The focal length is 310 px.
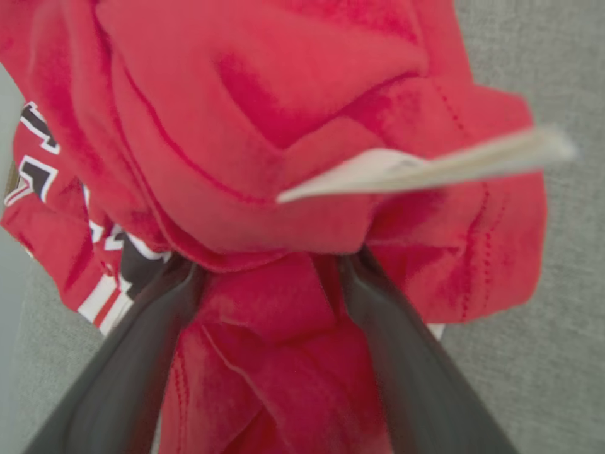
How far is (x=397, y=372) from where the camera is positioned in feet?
0.224

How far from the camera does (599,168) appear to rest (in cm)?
9.9

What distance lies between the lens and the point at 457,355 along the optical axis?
0.329 feet

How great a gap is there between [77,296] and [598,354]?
0.571ft

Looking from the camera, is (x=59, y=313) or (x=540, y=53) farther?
(x=59, y=313)

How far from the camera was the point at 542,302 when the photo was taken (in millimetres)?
99

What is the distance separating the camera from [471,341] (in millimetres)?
100

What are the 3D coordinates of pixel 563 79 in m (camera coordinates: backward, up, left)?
(-0.103, 0.046, -0.082)

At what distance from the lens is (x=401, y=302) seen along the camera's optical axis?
3.08 inches

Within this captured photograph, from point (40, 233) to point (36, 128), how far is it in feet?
0.152

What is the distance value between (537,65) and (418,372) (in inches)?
4.08

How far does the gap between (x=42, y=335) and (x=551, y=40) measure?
232 mm

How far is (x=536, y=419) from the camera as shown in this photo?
9.7 cm

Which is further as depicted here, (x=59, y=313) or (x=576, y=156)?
(x=59, y=313)

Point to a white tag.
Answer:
(426,167)

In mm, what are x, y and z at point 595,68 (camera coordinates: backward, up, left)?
(-102, 50, -92)

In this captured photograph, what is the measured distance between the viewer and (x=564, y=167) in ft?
0.330

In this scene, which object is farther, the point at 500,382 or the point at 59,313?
the point at 59,313
